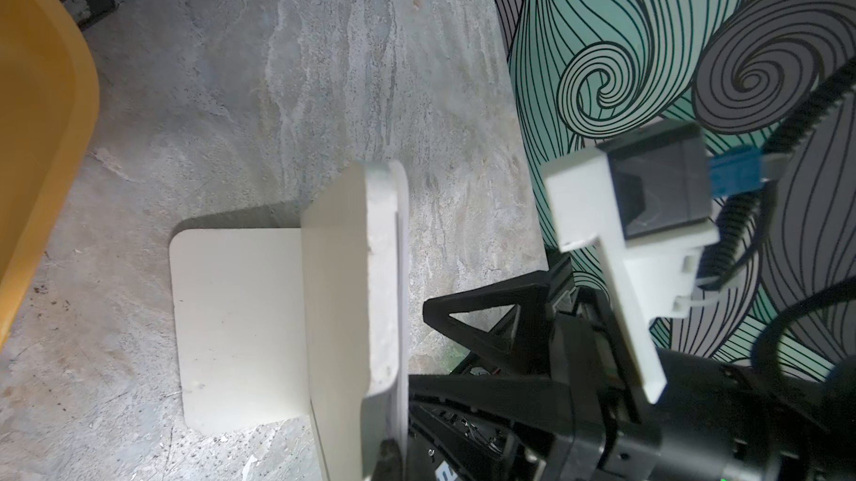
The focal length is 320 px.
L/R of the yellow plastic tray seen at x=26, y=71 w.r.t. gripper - Left.
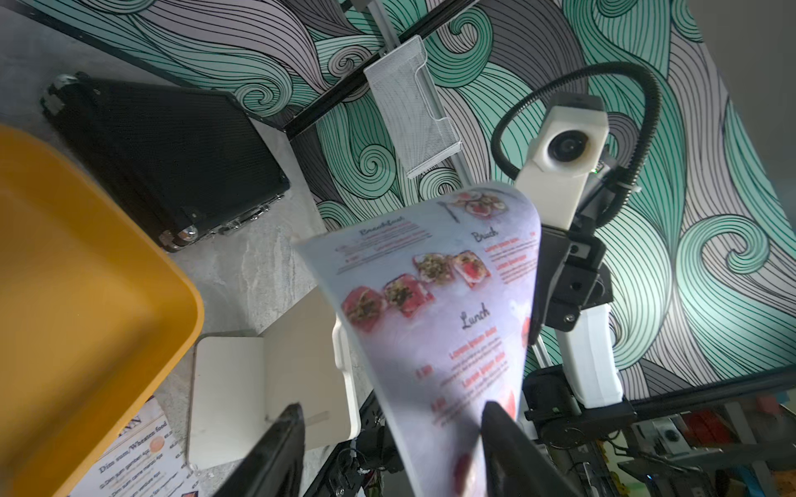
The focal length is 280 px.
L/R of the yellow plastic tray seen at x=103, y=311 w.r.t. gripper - Left.
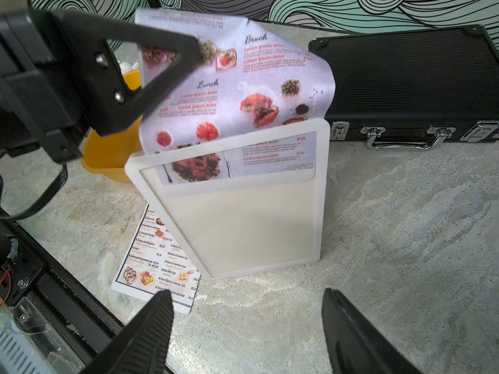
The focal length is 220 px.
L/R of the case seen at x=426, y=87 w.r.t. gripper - Right.
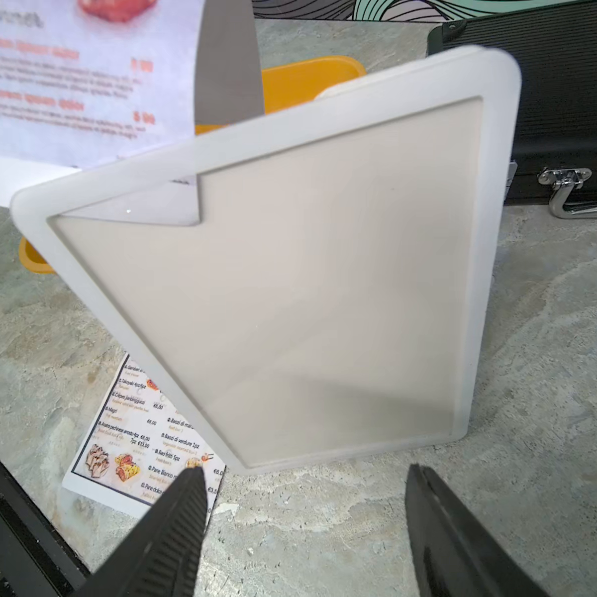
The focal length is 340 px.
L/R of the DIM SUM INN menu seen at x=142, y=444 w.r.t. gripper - Left.
